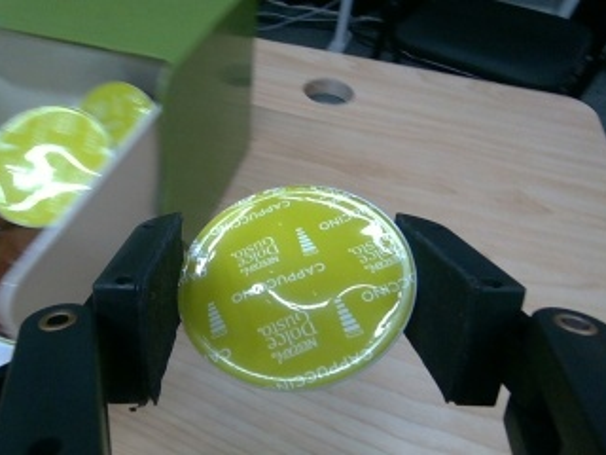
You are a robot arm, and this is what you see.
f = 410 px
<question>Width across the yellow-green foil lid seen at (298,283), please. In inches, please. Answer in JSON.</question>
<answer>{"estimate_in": 1.8}</answer>
